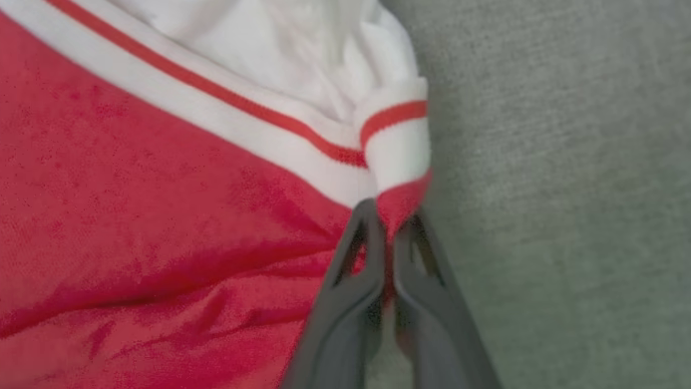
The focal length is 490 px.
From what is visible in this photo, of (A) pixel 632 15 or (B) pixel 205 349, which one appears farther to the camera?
(B) pixel 205 349

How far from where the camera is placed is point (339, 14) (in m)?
0.132

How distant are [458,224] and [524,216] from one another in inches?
0.66

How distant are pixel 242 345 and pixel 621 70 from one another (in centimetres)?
12.3

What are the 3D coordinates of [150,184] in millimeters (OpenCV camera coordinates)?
(-58, -3, 149)

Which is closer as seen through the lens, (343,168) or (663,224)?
(663,224)

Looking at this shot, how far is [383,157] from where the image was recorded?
0.376 ft

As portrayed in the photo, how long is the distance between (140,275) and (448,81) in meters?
0.104

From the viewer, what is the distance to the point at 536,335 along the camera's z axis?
0.115 meters

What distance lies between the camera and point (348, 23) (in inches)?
5.21

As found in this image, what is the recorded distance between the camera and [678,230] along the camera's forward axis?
10.5 cm

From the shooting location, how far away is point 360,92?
0.130 m

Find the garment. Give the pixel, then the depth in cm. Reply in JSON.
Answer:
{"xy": [75, 229], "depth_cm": 15.1}

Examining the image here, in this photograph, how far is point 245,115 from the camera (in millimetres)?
143

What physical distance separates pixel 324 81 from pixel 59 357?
0.112 m

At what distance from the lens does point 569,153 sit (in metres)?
0.115

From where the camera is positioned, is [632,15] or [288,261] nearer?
[632,15]

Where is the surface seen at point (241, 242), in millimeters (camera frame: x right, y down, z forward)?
(-29, 13, 140)
